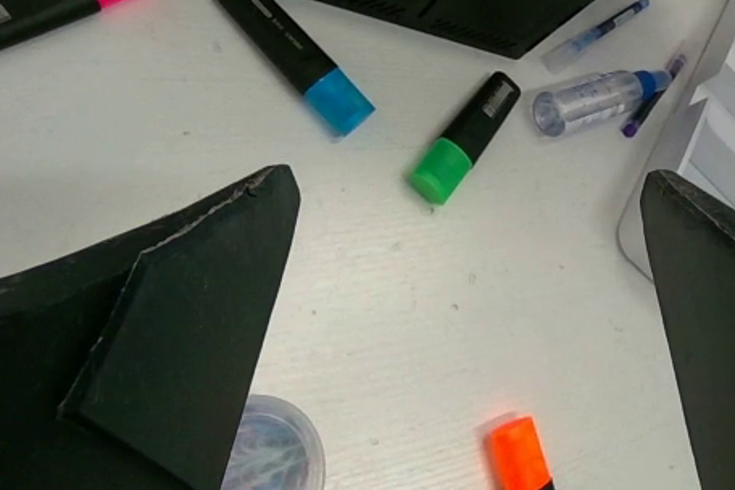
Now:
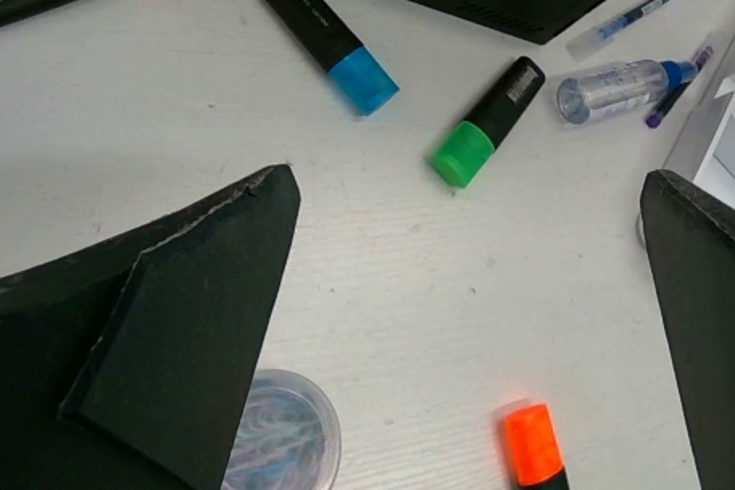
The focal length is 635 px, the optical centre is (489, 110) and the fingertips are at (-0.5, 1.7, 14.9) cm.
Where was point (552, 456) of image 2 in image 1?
[539, 469]
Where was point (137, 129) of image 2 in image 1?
[112, 160]
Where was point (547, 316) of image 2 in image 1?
[530, 329]
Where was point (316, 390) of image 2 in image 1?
[299, 415]
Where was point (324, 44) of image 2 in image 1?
[299, 67]
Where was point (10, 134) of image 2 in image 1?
out of view
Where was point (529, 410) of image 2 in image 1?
[515, 423]
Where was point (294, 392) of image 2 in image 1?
[276, 417]
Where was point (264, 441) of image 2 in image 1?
[247, 468]
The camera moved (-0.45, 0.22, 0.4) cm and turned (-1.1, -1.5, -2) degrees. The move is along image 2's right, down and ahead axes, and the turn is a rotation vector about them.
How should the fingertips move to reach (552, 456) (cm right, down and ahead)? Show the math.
Same point in image 1: (539, 469)
Lens distortion: small
Without the rotation = (539, 469) rotated by (1.1, 1.5, 2) degrees = (543, 456)
Parallax in x = 543 − 552 = -9 px, too small to triangulate
Depth by eye ≈ 32.7 cm
Right of the camera ≈ 3.3 cm
Down from the camera ≈ 18.0 cm
Offset = (right, down, depth) − fingertips = (3.3, 18.0, 32.7) − (-0.5, 1.7, 14.9) = (3.8, 16.3, 17.8) cm
Between the fingers? no
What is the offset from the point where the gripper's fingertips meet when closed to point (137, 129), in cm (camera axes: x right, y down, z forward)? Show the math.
Same point in image 1: (112, 160)
Lens distortion: small
Without the rotation = (112, 160) rotated by (1.1, 1.5, 2) degrees = (133, 134)
Parallax in y = 134 − 129 = 5 px, too small to triangulate
Depth by eye ≈ 29.4 cm
Right of the camera = (x − centre x) × depth ÷ focal length = (137 − 489) × 29.4 ÷ 635 = -16.3 cm
Down from the camera = (y − centre y) × depth ÷ focal length = (129 − 110) × 29.4 ÷ 635 = 0.9 cm
Offset = (right, down, depth) − fingertips = (-16.3, 0.9, 29.4) − (-0.5, 1.7, 14.9) = (-15.8, -0.8, 14.5) cm
Between the fingers? no
